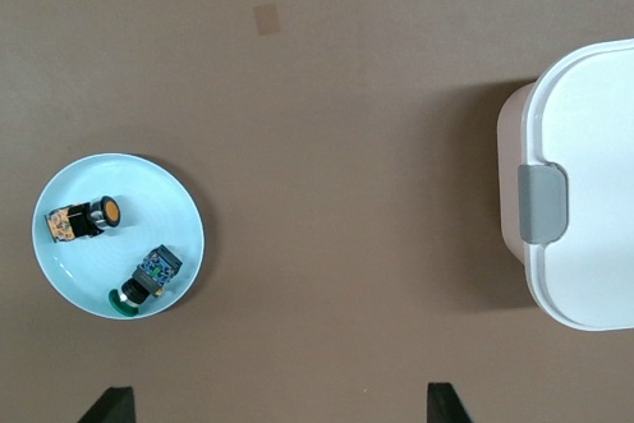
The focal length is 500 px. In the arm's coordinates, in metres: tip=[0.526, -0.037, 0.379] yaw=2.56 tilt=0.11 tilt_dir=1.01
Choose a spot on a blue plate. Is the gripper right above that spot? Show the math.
Blue plate: at (160, 212)
Spot straight below the gripper: (305, 193)
Error right in the picture: about -0.160 m
Error up in the picture: about -0.019 m
Picture right, in the arm's axes = (cos(yaw), sin(yaw)) = (cos(2.56), sin(2.56)) = (-0.836, 0.549)
Picture up, in the arm's axes = (-sin(yaw), cos(yaw)) = (-0.549, -0.836)
Move = error right * picture right + error up * picture up = -0.160 * (-0.836, 0.549) + (-0.019) * (-0.549, -0.836) = (0.144, -0.072) m
Goal = tip + move = (0.526, -0.037) + (0.144, -0.072) = (0.670, -0.109) m
Distance to move = sqrt(0.144^2 + (-0.072)^2) = 0.161 m
Lined up (within 0.02 m)? 0.161 >= 0.02, so no
